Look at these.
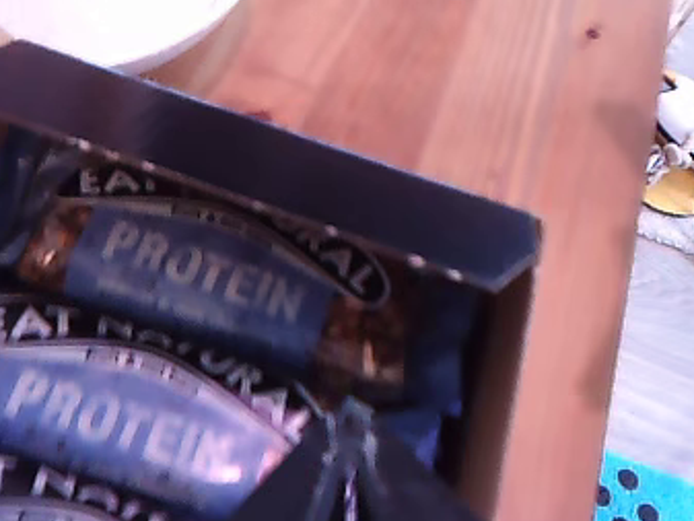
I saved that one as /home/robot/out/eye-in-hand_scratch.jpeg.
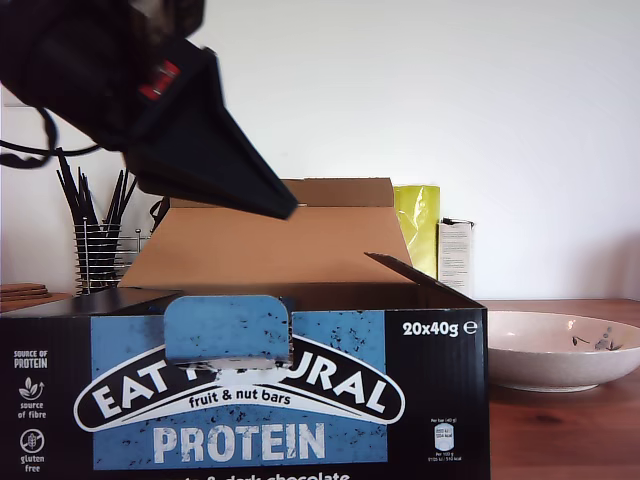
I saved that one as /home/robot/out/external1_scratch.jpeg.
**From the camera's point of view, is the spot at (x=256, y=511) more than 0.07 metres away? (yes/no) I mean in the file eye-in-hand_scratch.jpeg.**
yes

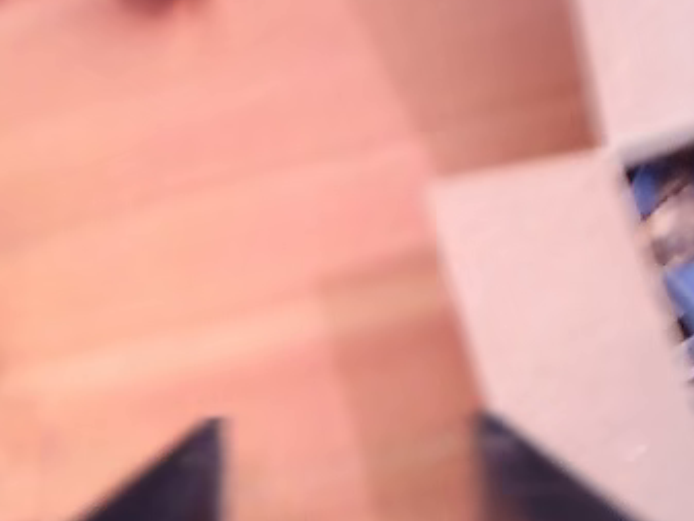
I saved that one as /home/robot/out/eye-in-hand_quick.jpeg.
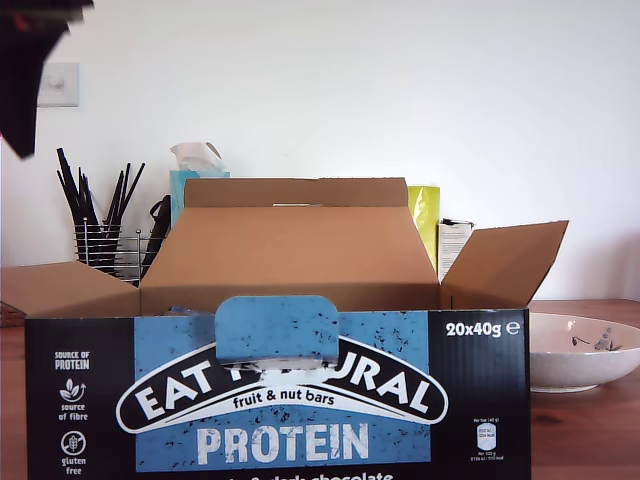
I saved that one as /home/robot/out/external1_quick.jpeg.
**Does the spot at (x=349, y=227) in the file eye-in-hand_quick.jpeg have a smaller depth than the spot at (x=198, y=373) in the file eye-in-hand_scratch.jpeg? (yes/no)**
no

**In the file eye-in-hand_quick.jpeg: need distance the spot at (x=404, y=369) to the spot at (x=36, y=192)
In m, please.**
about 0.150 metres

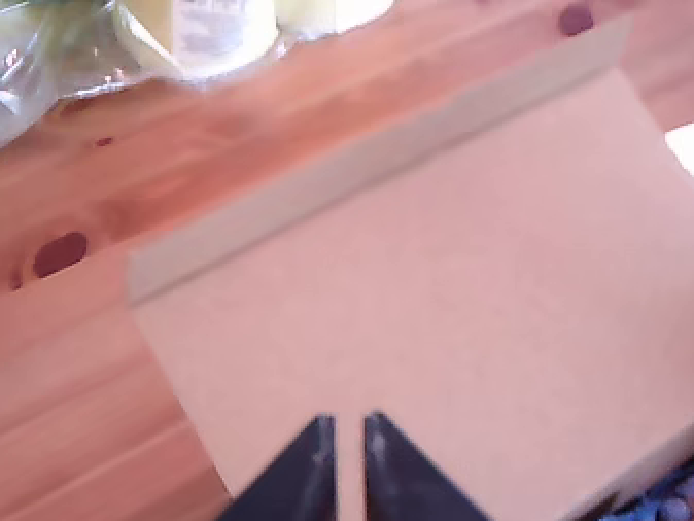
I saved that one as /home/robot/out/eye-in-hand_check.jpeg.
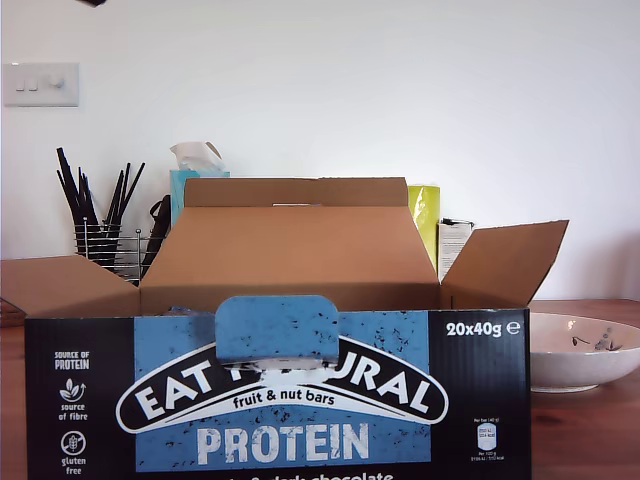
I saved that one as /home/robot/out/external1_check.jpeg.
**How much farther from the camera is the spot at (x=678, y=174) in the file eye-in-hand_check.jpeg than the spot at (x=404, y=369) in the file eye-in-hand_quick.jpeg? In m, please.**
0.074 metres

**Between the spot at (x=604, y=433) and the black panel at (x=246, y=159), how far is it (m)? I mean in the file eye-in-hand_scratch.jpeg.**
about 0.163 metres

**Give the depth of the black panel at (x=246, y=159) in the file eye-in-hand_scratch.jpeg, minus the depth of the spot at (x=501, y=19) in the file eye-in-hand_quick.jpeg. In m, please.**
-0.115 metres

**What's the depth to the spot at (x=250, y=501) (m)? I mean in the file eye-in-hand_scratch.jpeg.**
about 0.104 metres

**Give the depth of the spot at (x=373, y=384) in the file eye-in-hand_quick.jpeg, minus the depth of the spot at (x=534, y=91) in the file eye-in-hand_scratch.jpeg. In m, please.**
-0.073 metres

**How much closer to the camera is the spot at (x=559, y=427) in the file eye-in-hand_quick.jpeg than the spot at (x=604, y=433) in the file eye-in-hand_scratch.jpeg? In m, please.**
0.108 metres

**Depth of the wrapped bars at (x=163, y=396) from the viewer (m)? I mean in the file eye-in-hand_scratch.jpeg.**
about 0.217 metres

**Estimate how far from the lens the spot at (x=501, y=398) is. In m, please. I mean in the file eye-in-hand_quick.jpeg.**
about 0.193 metres

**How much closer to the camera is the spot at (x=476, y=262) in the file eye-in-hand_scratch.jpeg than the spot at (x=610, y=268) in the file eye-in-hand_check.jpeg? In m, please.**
0.168 metres

